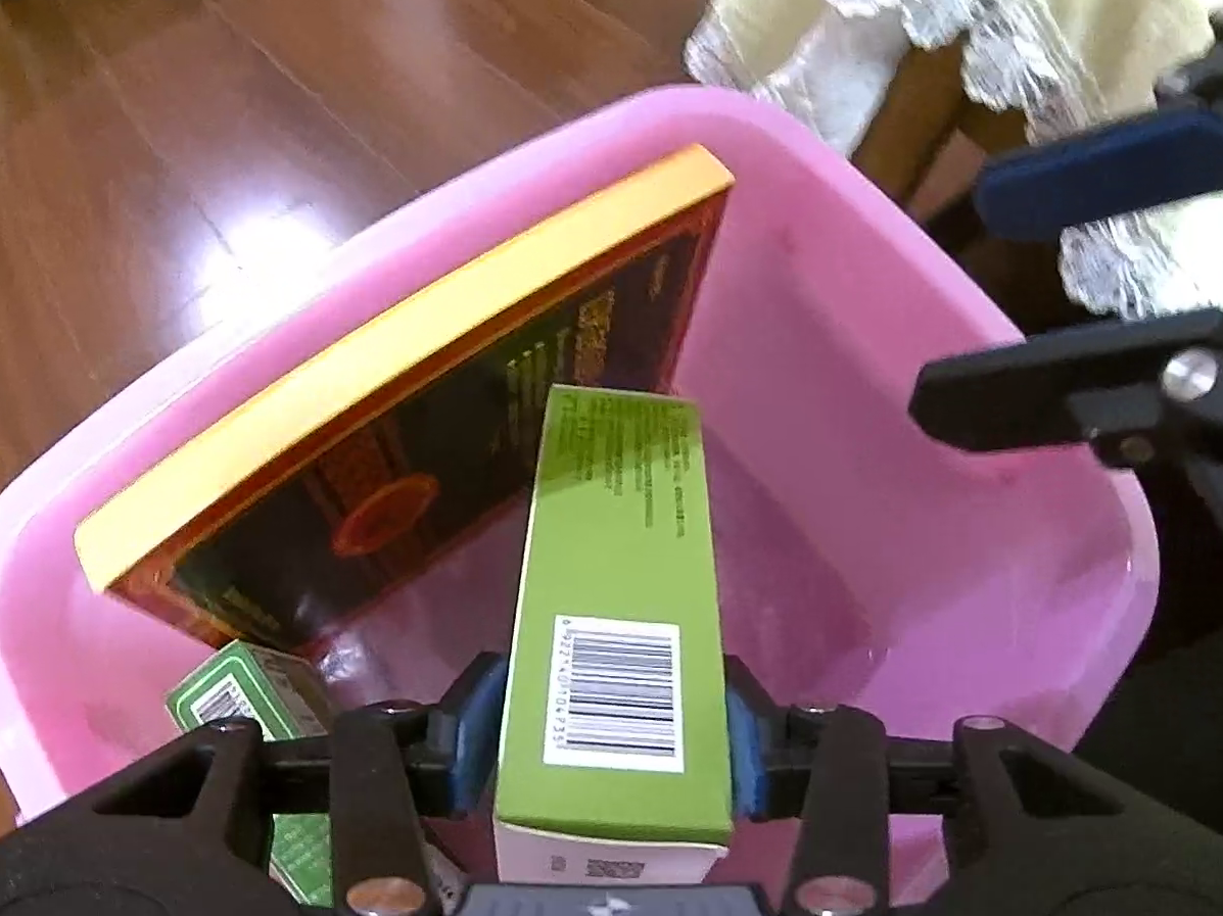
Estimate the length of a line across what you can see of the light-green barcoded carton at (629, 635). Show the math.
Real size ≈ 3.6 cm
Edge pixels: (513, 635), (721, 635)
Size in the image = 721 - 513 = 208 px
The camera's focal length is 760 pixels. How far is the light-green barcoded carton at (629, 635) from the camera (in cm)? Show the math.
Depth = focal length × real size / size in the image = 760 × 3.6 / 208 = 13.2 cm
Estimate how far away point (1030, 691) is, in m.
0.151
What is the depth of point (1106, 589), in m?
0.150
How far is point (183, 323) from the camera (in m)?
0.496
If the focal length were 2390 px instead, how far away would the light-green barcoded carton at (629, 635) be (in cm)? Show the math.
Depth = focal length × real size / size in the image = 2390 × 3.6 / 208 = 41.4 cm
